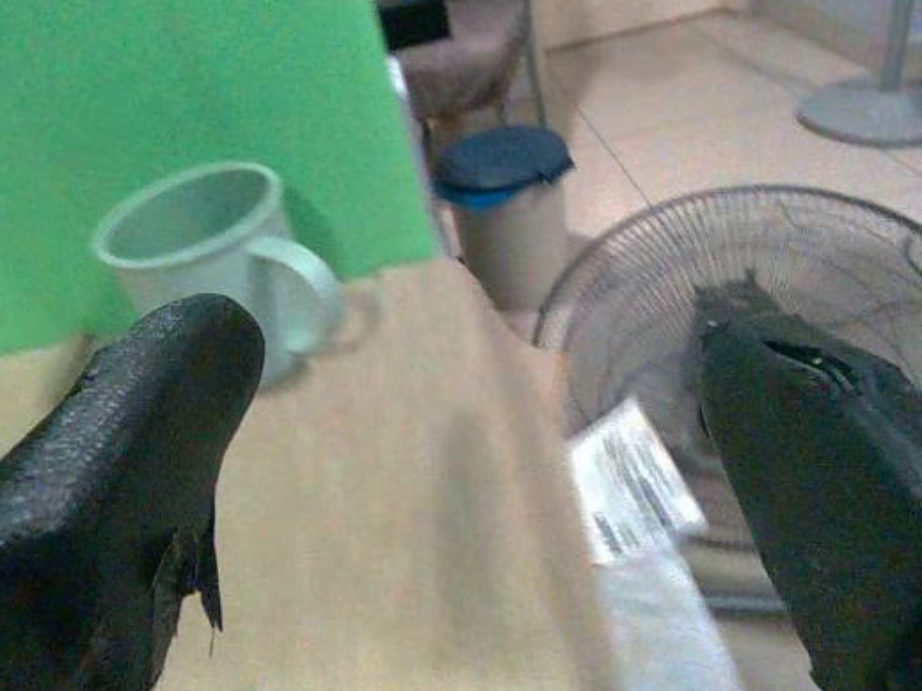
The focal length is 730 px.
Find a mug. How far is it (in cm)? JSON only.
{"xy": [190, 256], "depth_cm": 28.5}
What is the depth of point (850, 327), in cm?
73.7
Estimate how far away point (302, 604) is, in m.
0.23
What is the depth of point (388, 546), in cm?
24.6
